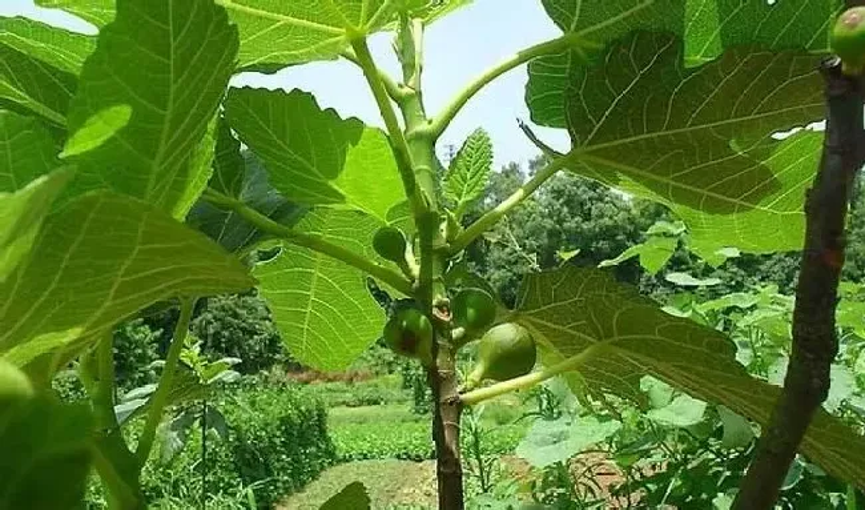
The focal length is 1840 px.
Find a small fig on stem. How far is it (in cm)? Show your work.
Position in the image: (503, 354)
Endpoints: (466, 384), (530, 333)
Span in pixels = √((530 - 466)² + (384 - 333)²) = 82 px
Physical span ≈ 3.6 cm
Distance = focal length × physical span / span in pixels = 1840 × 3.6 / 82 = 80.8 cm
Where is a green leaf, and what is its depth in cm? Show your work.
Position in the image: (703, 139)
Endpoints: (572, 88), (809, 179)
Span in pixels = √((809 - 572)² + (179 - 88)²) = 254 px
Physical span ≈ 11.9 cm
Distance = focal length × physical span / span in pixels = 1840 × 11.9 / 254 = 86.2 cm
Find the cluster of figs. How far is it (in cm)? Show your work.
Position in the image: (463, 324)
Endpoints: (373, 245), (526, 373)
Span in pixels = √((526 - 373)² + (373 - 245)²) = 199 px
Physical span ≈ 8.9 cm
Distance = focal length × physical span / span in pixels = 1840 × 8.9 / 199 = 82.3 cm
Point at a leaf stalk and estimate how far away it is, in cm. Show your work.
Position in the image: (165, 380)
Endpoints: (140, 462), (190, 297)
Span in pixels = √((190 - 140)² + (462 - 297)²) = 172 px
Physical span ≈ 7.3 cm
Distance = focal length × physical span / span in pixels = 1840 × 7.3 / 172 = 78.1 cm
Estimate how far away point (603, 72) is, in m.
0.852
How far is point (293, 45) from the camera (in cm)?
85.9
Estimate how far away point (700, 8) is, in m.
0.861
